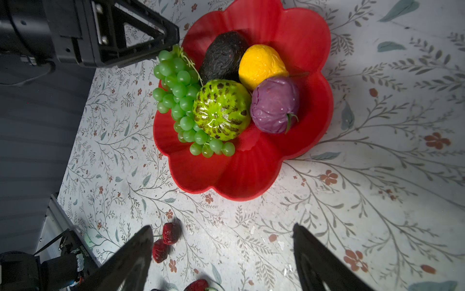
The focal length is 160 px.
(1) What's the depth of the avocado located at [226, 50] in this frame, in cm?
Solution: Around 20.7 centimetres
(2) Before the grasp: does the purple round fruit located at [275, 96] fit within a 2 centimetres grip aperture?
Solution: No
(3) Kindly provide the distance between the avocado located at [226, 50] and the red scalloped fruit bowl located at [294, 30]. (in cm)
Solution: Around 8.1 centimetres
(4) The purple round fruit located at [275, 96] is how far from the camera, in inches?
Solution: Around 6.2 inches
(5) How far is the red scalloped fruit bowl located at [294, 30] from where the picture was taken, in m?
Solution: Around 0.186 metres
